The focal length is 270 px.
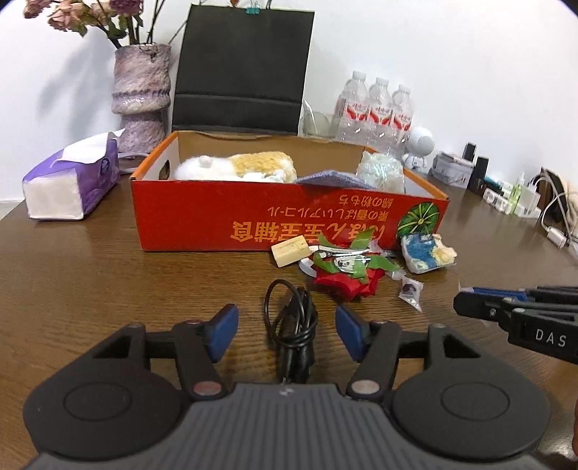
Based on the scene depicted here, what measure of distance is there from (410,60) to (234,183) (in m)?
0.649

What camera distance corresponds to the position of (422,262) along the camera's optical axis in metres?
0.255

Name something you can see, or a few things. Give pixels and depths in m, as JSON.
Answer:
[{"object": "brown wooden table", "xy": [91, 274], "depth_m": 0.192}]

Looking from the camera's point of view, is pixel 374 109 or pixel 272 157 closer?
pixel 272 157

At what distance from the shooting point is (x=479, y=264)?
11.91 inches

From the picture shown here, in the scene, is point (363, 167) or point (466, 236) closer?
point (363, 167)

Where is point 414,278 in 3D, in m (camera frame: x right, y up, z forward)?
(0.130, -0.036, 0.253)

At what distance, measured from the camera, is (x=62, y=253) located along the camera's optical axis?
0.671ft

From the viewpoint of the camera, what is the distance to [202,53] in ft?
1.331

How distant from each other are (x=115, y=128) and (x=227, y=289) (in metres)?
0.608

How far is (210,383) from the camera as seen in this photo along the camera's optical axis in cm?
6.1

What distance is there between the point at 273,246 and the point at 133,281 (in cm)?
12.9

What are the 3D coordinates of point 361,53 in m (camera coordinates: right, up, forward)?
(0.180, 0.463, 0.522)

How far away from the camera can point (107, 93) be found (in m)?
0.485

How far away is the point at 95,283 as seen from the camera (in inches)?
7.32

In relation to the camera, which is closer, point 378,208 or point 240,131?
point 378,208

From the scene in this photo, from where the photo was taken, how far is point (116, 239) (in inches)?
9.48

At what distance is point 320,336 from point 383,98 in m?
0.600
